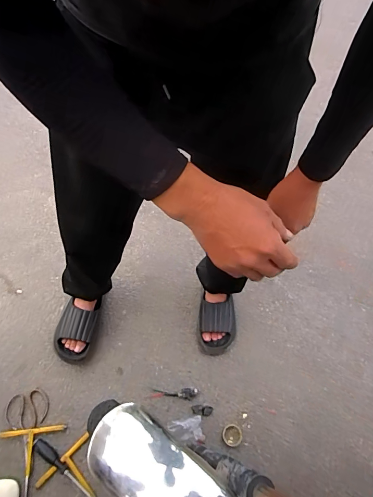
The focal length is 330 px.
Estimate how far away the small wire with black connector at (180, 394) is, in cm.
97.9
